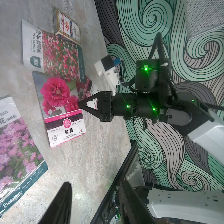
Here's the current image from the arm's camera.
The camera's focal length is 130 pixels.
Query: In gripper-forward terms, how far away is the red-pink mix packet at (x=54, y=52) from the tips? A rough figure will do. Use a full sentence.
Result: The red-pink mix packet at (x=54, y=52) lies ahead of the gripper tips, along the gripper axis, by 30 cm.
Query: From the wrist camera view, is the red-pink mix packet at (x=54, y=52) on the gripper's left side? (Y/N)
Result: Y.
